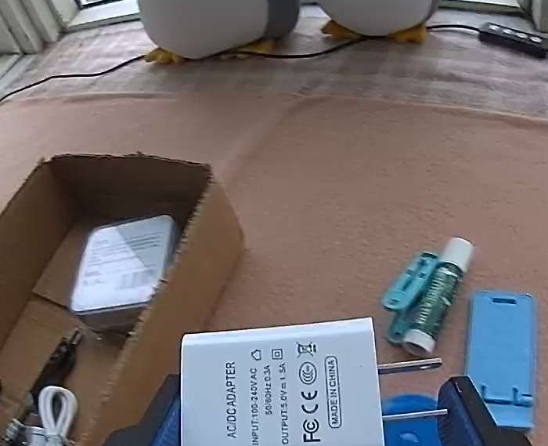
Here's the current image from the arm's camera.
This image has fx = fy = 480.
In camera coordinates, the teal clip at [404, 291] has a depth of 24.1 centimeters.
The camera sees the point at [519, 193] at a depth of 28.4 centimeters.
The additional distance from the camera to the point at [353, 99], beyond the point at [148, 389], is 15.5 centimeters.
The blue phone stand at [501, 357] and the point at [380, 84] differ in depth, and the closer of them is the blue phone stand at [501, 357].
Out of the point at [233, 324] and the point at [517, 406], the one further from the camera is the point at [233, 324].
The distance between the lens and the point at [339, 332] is 10.8 centimeters.
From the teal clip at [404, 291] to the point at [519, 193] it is 11.5 centimeters.
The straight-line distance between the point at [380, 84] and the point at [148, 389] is 30.1 centimeters.
